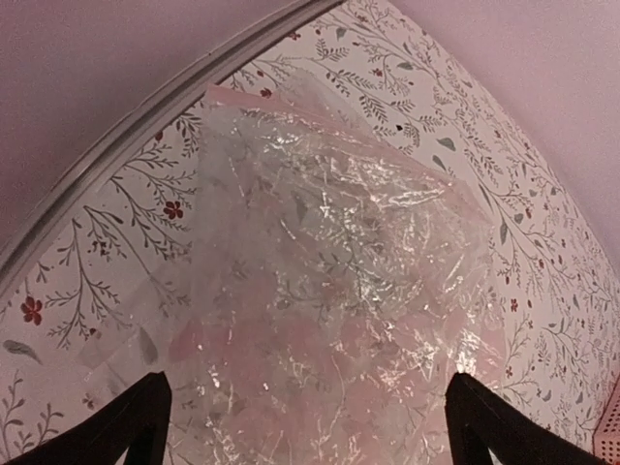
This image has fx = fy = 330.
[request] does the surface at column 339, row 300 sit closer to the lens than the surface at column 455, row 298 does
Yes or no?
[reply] Yes.
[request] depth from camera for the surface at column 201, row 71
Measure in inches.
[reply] 10.9
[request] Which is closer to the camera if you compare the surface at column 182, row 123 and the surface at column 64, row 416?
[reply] surface at column 64, row 416
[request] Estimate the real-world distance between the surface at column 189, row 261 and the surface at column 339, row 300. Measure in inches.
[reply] 4.5
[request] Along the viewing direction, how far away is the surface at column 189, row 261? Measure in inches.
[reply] 8.4
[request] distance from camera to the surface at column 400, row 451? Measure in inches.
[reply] 8.9
